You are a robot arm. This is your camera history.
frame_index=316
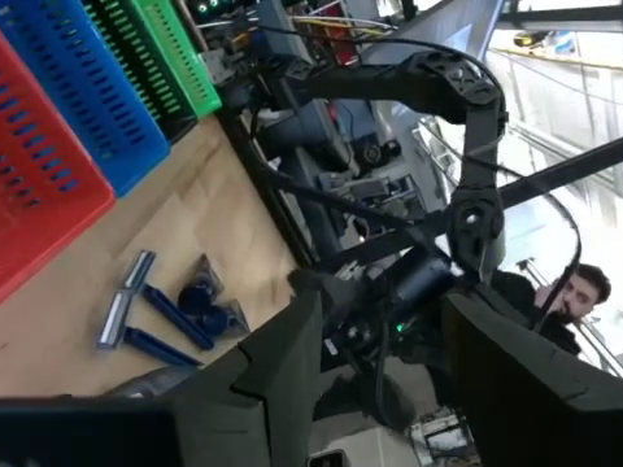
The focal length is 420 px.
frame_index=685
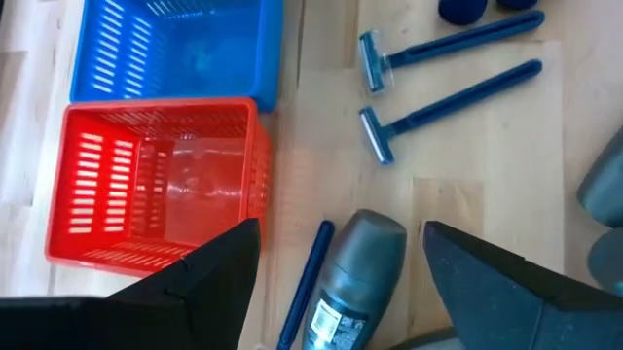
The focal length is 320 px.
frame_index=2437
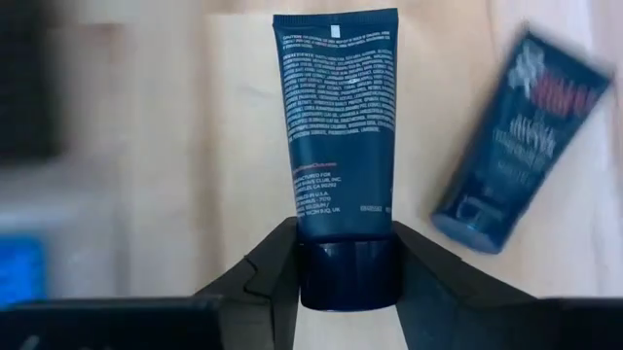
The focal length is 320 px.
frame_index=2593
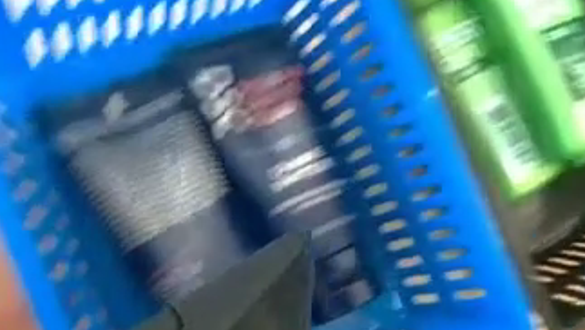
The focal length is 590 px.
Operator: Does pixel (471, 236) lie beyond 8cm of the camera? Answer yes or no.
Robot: yes
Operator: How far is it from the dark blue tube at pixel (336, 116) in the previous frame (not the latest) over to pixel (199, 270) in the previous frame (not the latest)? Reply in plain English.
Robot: I'd say 9cm.
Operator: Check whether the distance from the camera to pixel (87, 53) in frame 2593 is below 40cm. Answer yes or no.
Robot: yes
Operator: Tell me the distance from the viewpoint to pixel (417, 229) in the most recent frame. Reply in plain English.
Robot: The depth is 19cm.
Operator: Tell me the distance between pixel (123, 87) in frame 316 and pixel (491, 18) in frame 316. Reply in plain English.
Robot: About 145cm apart.
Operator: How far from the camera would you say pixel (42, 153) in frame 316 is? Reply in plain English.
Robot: Roughly 27cm from the viewpoint.
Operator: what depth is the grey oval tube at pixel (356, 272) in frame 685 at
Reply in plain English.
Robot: Roughly 18cm.
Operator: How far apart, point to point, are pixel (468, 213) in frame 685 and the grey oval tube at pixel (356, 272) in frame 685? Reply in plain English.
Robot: Around 8cm, point to point.
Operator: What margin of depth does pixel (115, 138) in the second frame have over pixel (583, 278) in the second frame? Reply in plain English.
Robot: Around 7cm, I think.
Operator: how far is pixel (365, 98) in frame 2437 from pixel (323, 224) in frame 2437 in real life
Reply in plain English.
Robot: Somewhere around 4cm.
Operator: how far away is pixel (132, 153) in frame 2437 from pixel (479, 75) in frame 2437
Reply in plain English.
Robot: Estimated: 16cm.
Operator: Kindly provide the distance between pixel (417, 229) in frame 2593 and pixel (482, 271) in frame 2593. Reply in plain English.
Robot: Somewhere around 3cm.
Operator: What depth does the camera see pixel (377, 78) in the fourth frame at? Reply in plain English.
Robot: That's 19cm.
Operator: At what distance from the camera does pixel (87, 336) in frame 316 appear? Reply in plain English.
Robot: 28cm from the camera.
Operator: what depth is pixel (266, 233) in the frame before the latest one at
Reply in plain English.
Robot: 13cm, roughly.
